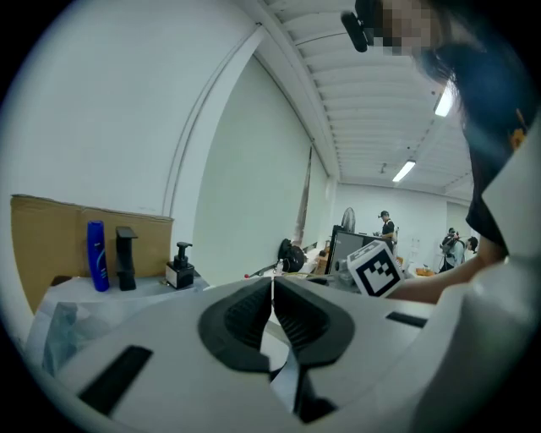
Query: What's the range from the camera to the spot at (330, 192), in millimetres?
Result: Roughly 3406 millimetres from the viewpoint.
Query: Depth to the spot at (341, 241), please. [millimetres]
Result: 1082 millimetres or so.
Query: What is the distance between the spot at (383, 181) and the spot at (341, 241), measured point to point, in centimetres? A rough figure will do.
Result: 373 centimetres or so.
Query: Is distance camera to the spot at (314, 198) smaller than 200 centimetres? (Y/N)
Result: N.
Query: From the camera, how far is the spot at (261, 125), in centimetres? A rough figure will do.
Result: 98 centimetres.
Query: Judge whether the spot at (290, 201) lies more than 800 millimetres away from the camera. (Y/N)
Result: Y.
